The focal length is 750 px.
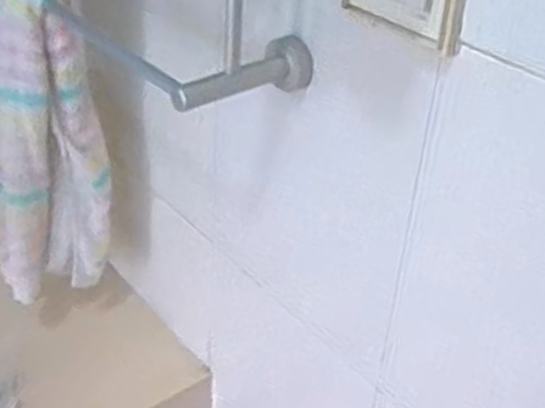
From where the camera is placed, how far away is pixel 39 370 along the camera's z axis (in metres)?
1.011

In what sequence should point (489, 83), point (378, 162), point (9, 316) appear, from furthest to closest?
1. point (9, 316)
2. point (378, 162)
3. point (489, 83)

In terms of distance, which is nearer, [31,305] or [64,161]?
[64,161]

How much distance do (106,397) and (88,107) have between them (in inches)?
17.76

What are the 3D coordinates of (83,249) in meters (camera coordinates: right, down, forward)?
(-0.225, 0.053, 0.903)

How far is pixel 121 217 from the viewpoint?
102.2 cm

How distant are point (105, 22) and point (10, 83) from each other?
18.4cm

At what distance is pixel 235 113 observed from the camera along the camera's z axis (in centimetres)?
70.3

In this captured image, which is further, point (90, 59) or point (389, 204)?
point (90, 59)

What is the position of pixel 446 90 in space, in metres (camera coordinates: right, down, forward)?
(0.118, -0.077, 0.506)

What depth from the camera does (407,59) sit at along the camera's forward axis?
0.517m

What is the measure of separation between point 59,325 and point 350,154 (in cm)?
57.9

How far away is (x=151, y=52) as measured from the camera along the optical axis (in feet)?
2.716

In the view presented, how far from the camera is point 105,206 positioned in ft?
2.887

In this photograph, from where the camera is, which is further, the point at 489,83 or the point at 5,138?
the point at 5,138

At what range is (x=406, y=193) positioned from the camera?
1.860 ft

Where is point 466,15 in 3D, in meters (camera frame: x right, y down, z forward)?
(0.123, -0.120, 0.469)

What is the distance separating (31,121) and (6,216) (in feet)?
0.435

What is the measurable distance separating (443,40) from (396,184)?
0.440ft

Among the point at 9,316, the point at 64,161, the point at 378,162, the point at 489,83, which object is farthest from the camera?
the point at 9,316

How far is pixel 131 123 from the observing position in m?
0.915

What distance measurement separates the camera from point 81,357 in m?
1.050

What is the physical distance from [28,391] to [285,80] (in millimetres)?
617
